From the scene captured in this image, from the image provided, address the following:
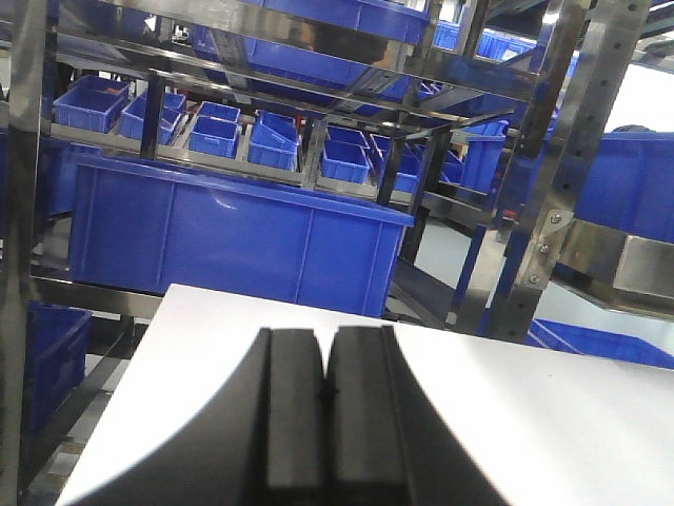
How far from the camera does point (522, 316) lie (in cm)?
82.5

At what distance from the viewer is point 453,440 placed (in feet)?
0.261

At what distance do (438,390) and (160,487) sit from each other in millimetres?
529

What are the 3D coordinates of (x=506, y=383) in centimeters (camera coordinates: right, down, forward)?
(21.0, 17.5, 60.4)

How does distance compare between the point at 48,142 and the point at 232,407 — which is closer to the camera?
the point at 232,407

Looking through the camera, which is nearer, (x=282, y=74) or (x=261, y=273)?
(x=261, y=273)

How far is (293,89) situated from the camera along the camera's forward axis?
1058 mm

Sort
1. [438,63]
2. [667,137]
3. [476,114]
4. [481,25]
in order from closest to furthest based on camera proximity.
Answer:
1. [438,63]
2. [667,137]
3. [476,114]
4. [481,25]

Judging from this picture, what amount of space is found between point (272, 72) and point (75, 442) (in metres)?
0.955

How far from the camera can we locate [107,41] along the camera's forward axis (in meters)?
0.934

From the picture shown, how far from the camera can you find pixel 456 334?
2.270 ft

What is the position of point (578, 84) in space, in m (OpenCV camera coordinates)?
(0.355, -0.204, 0.728)

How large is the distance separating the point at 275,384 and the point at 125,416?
38.0cm

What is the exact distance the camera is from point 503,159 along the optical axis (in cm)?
73.6

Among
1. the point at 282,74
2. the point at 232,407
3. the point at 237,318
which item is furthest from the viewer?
the point at 282,74

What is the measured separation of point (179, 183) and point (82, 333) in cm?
63.0

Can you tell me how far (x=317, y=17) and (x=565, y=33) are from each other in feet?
1.652

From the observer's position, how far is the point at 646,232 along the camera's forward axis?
736 millimetres

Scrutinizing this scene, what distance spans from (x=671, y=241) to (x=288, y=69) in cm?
72.9

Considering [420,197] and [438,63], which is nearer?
[438,63]

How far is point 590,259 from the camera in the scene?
28.30 inches

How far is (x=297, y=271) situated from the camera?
0.735 m

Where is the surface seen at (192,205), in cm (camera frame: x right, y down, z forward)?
(-17.7, -3.6, 70.3)
